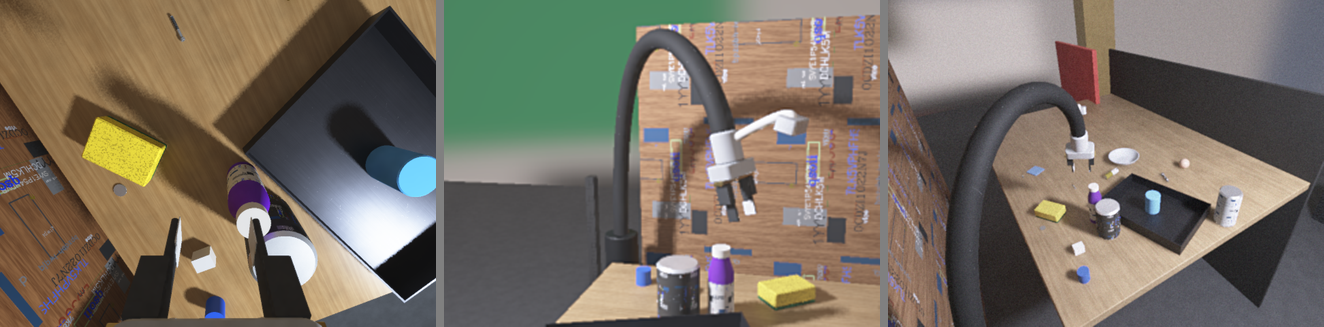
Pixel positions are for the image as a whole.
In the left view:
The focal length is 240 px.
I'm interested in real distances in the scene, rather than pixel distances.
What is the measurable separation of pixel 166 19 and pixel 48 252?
1.929 feet

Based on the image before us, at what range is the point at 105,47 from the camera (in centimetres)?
31.2

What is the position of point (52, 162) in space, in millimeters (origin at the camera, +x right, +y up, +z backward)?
(-491, 3, -719)

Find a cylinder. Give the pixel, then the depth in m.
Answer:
(403, 170), 0.271 m

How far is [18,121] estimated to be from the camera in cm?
67.3

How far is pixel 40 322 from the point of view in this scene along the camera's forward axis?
495mm

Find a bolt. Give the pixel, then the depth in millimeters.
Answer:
(178, 29), 300 millimeters

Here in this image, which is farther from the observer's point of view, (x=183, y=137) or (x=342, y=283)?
(x=342, y=283)

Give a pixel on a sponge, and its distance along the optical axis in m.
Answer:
(123, 149), 0.310 m

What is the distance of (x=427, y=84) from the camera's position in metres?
0.305

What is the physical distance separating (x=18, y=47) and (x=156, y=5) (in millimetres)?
189

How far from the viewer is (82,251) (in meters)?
0.670

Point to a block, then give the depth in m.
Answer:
(204, 259), 0.358 m

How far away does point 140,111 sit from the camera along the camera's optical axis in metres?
0.331

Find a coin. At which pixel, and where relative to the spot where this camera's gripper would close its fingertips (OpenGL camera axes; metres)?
(120, 189), offset (-0.142, 0.005, -0.195)

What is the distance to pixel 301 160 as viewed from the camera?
1.111ft

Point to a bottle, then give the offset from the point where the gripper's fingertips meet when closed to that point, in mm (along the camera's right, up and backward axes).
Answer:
(247, 197), offset (30, 11, -69)

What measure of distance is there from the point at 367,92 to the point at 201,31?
226 mm

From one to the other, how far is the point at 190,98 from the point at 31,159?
578mm

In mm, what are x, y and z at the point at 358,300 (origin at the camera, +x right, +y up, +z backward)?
(228, -222, -396)

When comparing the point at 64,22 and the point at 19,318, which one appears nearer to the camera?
the point at 64,22

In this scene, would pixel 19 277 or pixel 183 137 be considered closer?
pixel 183 137

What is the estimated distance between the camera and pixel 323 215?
1.173ft
